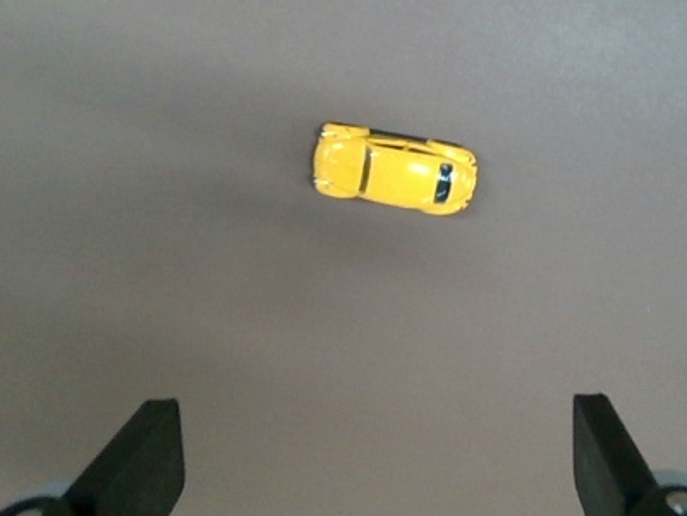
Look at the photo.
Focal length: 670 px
Input: How far away from the fingertips is the yellow beetle car seen at (382, 167), in mm? Format: JSON
Output: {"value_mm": 252}
